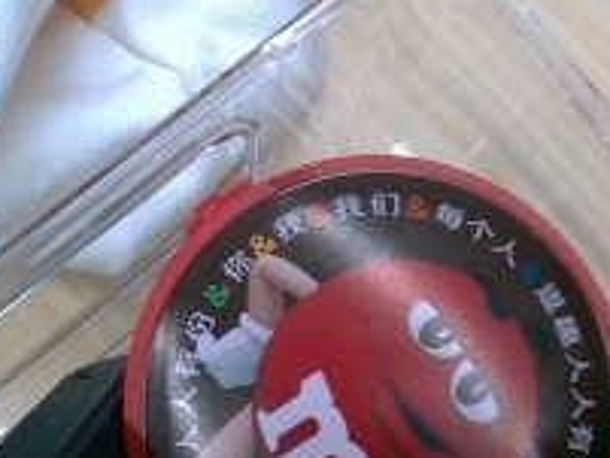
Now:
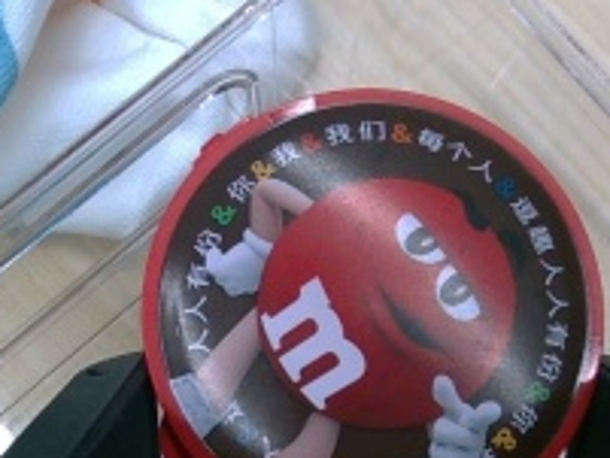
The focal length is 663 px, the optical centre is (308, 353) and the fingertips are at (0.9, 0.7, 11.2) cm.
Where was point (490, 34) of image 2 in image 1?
[503, 65]
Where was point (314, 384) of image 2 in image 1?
out of view
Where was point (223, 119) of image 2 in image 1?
[224, 163]
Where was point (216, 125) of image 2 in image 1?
[218, 170]
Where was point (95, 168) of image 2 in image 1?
[90, 219]
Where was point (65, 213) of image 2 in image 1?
[60, 262]
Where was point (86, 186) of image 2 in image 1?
[81, 236]
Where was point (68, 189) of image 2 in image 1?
[63, 239]
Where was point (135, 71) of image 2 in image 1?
[127, 100]
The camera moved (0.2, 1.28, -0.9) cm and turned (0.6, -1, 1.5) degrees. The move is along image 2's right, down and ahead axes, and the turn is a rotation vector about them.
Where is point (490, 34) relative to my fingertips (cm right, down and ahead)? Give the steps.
Match in image 1: (503, 65)
Lens distortion: small
Without the rotation = (503, 65) rotated by (-0.6, 1, -1.5) degrees = (507, 67)
Parallax in y = 67 - 34 = 33 px
Pixels from centre = 67 - 353 = -286 px
Depth = (focal length * move down - pixels from centre * move ahead) / parallax = (663 * 1.28 - (-286) * (-0.9)) / 33 = (848.64 - 257.4) / 33 = 591.24 / 33 = 17.9 cm
Right of the camera = (x - centre x) * depth / focal length = (490 - 308) * 17.9 / 663 = 4.9 cm
Down from the camera = (y - centre y) * depth / focal length = (34 - 353) * 17.9 / 663 = -8.6 cm
Offset = (right, down, depth) - fingertips = (4.9, -8.6, 17.9) - (0.9, 0.7, 11.2) = (4.0, -9.3, 6.7) cm
Between the fingers? no
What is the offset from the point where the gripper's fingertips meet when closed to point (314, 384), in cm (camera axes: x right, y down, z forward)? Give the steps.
Match in image 1: out of view, so can't triangulate
Estimated depth ~ 8.3 cm
Right of the camera = (x - centre x) * depth / focal length = (314 - 308) * 8.3 / 663 = 0.1 cm
Down from the camera = (y - centre y) * depth / focal length = (384 - 353) * 8.3 / 663 = 0.4 cm
Offset = (right, down, depth) - fingertips = (0.1, 0.4, 8.3) - (0.9, 0.7, 11.2) = (-0.8, -0.3, -2.9) cm
Between the fingers? maybe
